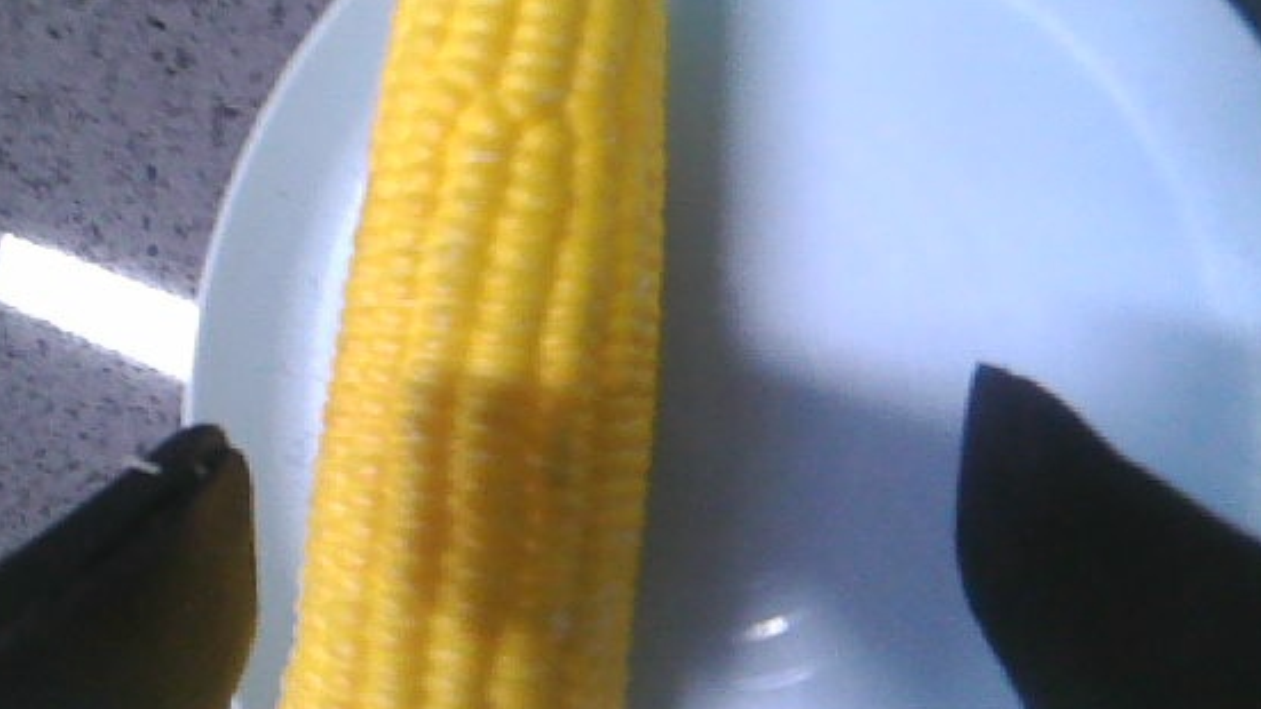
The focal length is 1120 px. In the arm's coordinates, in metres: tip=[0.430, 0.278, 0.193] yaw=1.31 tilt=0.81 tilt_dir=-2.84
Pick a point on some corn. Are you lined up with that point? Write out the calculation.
Corn: pixel (488, 424)
Spot straight below the gripper: (829, 509)
Error right in the image ≈ -0.031 m
Error up in the image ≈ 0.011 m
Image right, in the arm's axes = (cos(yaw), sin(yaw)) = (cos(1.31), sin(1.31)) = (0.258, 0.966)
Image up, in the arm's axes = (-sin(yaw), cos(yaw)) = (-0.966, 0.258)
Move = error right × image right + error up × image up = -0.031 × (0.258, 0.966) + 0.011 × (-0.966, 0.258) = (-0.019, -0.027) m
New position = tip + move = (0.430, 0.278) + (-0.019, -0.027) = (0.411, 0.251) m
Distance to move = √((-0.019)² + (-0.027)²) = 0.033 m
Lined up (within 0.02 m)? 0.033 ≥ 0.02, so no
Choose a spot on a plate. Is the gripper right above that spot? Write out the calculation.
Plate: pixel (976, 126)
Spot straight below the gripper: (829, 509)
Error right in the image ≈ 0.028 m
Error up in the image ≈ 0.054 m
Image right, in the arm's axes = (cos(yaw), sin(yaw)) = (cos(1.31), sin(1.31)) = (0.258, 0.966)
Image up, in the arm's axes = (-sin(yaw), cos(yaw)) = (-0.966, 0.258)
Move = error right × image right + error up × image up = 0.028 × (0.258, 0.966) + 0.054 × (-0.966, 0.258) = (-0.045, 0.041) m
New position = tip + move = (0.430, 0.278) + (-0.045, 0.041) = (0.385, 0.319) m
Distance to move = √((-0.045)² + 0.041²) = 0.061 m
Lined up (within 0.02 m)? 0.061 ≥ 0.02, so no
